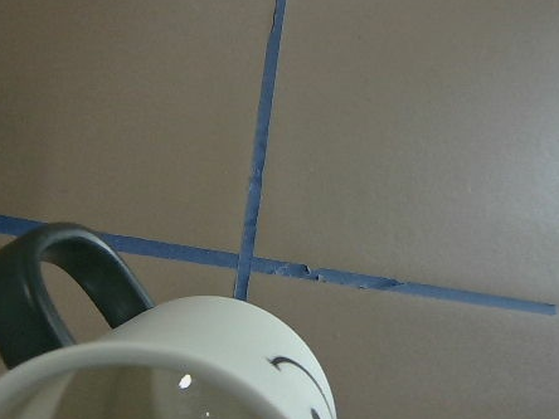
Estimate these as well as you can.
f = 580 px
In this image, the depth of point <317, 324> is roughly 41.7 centimeters.
Comparing point <95, 259> with point <180, 127>, the nearer to the camera is point <95, 259>.
When point <397, 209> and point <10, 206> are compared by distance to the camera, the closer is point <10, 206>.
